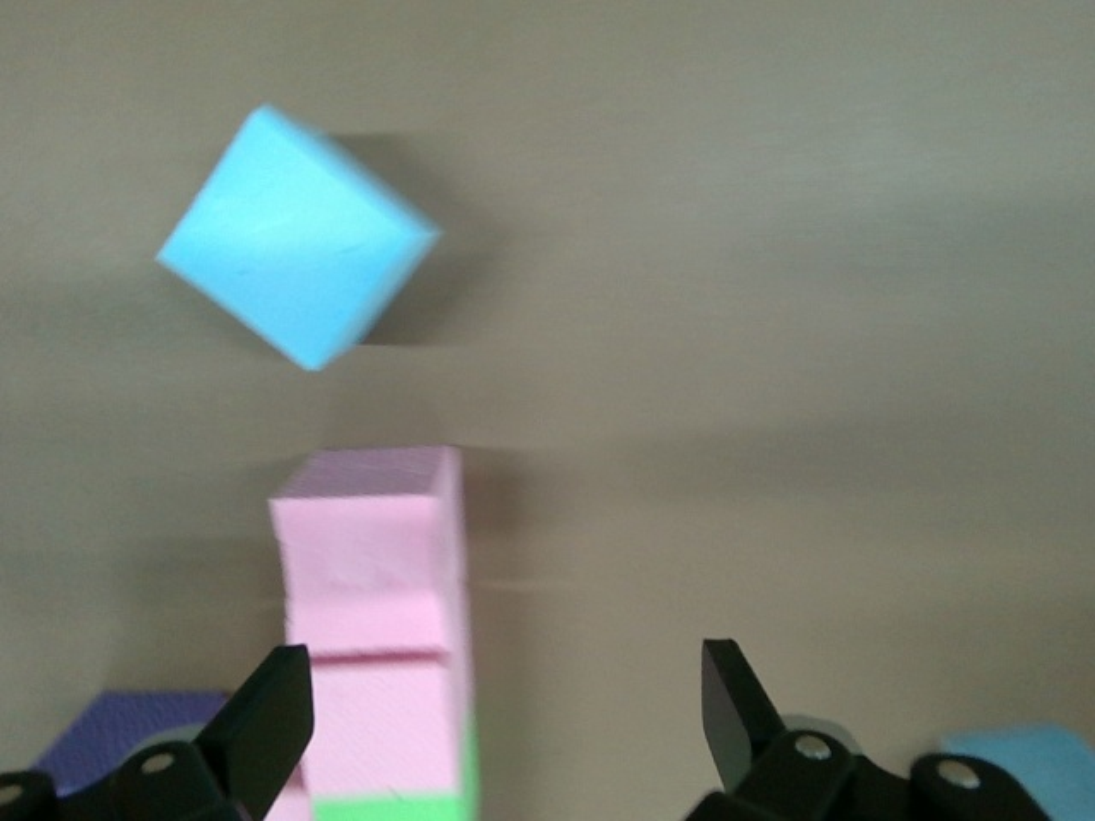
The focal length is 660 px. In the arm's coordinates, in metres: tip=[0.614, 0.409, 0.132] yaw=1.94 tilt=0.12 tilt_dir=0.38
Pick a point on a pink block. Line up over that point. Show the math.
Pink block: pixel (385, 739)
Going straight down, the gripper lands at: (523, 476)
Error right in the picture: about -0.054 m
Error up in the picture: about -0.087 m
Picture right, in the arm's axes = (cos(yaw), sin(yaw)) = (cos(1.94), sin(1.94)) = (-0.361, 0.933)
Picture up, in the arm's axes = (-sin(yaw), cos(yaw)) = (-0.933, -0.361)
Move = error right * picture right + error up * picture up = -0.054 * (-0.361, 0.933) + (-0.087) * (-0.933, -0.361) = (0.101, -0.019) m
Goal = tip + move = (0.614, 0.409) + (0.101, -0.019) = (0.715, 0.390) m
Distance to move = sqrt(0.101^2 + (-0.019)^2) = 0.103 m
Lined up to begin with (within 0.02 m)? 0.103 >= 0.02, so no
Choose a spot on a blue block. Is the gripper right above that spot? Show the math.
Blue block: pixel (295, 238)
Going straight down, the gripper lands at: (523, 476)
Error right in the picture: about -0.069 m
Error up in the picture: about 0.103 m
Picture right, in the arm's axes = (cos(yaw), sin(yaw)) = (cos(1.94), sin(1.94)) = (-0.361, 0.933)
Picture up, in the arm's axes = (-sin(yaw), cos(yaw)) = (-0.933, -0.361)
Move = error right * picture right + error up * picture up = -0.069 * (-0.361, 0.933) + 0.103 * (-0.933, -0.361) = (-0.071, -0.102) m
Goal = tip + move = (0.614, 0.409) + (-0.071, -0.102) = (0.543, 0.307) m
Distance to move = sqrt((-0.071)^2 + (-0.102)^2) = 0.124 m
Lined up (within 0.02 m)? 0.124 >= 0.02, so no
